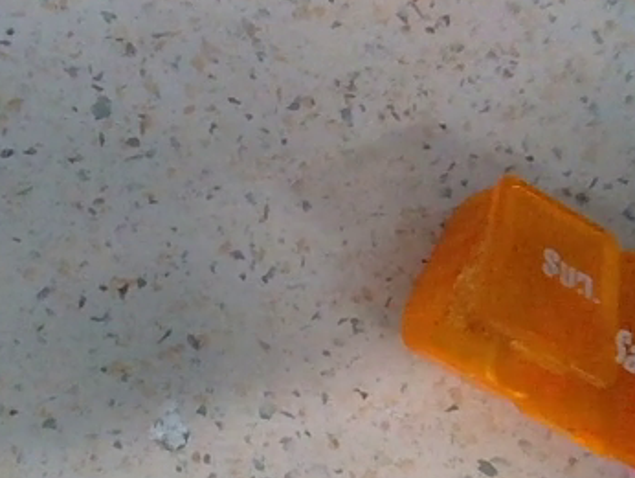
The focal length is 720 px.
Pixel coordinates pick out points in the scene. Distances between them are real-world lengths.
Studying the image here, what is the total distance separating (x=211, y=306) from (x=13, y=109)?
60mm

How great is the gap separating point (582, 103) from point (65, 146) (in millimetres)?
121

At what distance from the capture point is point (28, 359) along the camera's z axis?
0.472 feet

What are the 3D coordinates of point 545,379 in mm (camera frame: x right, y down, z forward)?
(45, 28, 147)

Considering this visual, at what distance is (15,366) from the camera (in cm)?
14.3

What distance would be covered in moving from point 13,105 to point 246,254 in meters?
0.06

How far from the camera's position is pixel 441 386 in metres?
0.17

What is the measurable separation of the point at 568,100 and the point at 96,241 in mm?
115

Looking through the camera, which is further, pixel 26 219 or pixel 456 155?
pixel 456 155

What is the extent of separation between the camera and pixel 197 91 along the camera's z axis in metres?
0.16

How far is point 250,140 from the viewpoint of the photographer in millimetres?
161

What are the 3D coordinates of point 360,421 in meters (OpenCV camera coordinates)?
(0.010, 0.041, 0.160)

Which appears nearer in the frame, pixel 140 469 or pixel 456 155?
pixel 140 469

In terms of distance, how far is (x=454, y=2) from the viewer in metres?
0.18

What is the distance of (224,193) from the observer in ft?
0.52

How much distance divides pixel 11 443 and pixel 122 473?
0.95 inches

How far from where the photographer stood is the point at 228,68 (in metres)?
0.16

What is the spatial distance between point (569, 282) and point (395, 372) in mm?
41

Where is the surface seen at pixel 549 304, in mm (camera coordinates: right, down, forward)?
(45, 13, 146)

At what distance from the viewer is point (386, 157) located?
16.8cm
